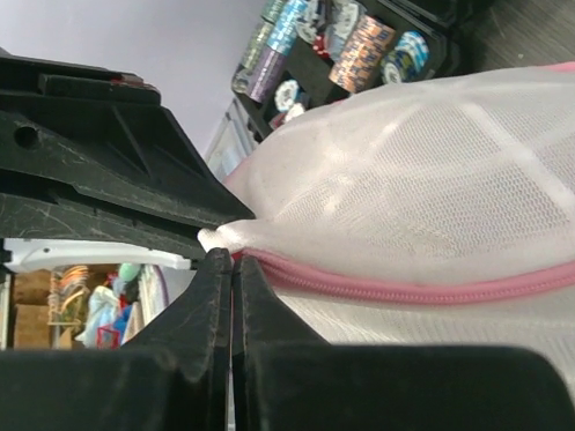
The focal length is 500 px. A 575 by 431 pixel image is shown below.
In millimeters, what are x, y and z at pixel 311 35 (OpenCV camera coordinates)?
(26, -201, 555)

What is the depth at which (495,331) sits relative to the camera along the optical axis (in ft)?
0.48

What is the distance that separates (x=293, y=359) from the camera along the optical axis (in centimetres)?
3.5

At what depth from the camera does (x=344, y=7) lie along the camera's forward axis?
0.52 m

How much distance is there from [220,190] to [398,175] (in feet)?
0.21

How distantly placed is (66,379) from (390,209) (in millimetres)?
130

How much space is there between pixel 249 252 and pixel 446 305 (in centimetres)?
5.7

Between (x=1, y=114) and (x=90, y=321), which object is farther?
(x=90, y=321)

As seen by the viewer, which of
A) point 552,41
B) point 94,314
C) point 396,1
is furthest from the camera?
point 94,314

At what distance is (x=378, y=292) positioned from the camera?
14.3cm

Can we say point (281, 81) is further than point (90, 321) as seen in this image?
No

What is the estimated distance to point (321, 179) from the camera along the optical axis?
0.17m

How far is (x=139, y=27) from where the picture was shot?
26.62 inches

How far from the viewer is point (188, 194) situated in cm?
17.1

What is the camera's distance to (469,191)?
15.1 cm

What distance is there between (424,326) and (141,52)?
672 mm

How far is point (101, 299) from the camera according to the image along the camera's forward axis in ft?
10.88

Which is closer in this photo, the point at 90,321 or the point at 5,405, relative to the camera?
the point at 5,405

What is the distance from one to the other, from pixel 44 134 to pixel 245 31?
631 mm

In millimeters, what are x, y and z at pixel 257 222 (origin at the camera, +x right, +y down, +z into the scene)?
(-10, 2, 161)

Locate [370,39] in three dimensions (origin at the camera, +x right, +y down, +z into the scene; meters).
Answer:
(0.076, -0.162, 0.462)

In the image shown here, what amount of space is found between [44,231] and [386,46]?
0.38m

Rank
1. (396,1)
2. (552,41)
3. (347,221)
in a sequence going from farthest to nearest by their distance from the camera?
(396,1), (552,41), (347,221)
